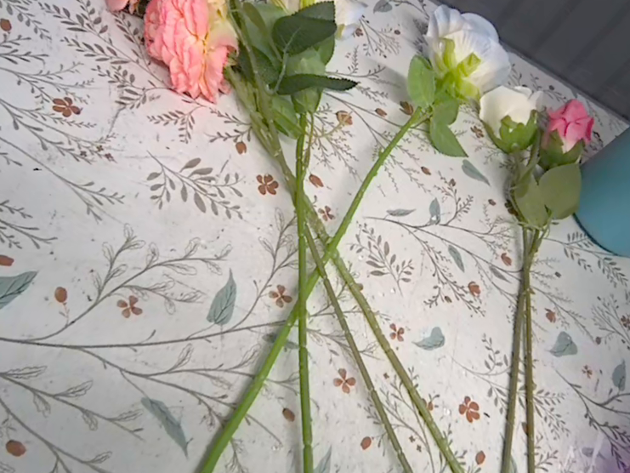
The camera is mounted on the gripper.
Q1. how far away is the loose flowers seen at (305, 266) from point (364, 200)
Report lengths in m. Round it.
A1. Looks like 0.10 meters.

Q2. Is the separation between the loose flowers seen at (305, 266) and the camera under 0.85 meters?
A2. yes

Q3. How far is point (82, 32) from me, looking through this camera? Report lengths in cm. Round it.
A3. Looks like 40 centimeters.

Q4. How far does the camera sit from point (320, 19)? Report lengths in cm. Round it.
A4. 43 centimeters, roughly.

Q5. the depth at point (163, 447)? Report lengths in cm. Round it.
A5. Somewhere near 29 centimeters.

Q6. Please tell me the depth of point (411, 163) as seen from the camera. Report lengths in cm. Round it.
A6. That's 48 centimeters.

